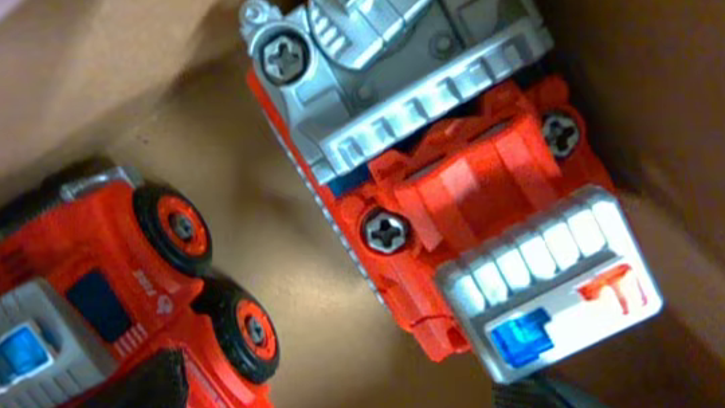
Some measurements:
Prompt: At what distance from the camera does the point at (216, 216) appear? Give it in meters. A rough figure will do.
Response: 0.15 m

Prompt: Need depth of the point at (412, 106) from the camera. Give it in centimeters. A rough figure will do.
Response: 9 cm

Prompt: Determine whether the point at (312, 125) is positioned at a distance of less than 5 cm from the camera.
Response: no

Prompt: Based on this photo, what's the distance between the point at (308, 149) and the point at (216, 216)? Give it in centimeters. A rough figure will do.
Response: 8 cm

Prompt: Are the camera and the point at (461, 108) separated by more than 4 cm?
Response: yes

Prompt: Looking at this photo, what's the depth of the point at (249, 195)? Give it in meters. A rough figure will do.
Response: 0.15 m

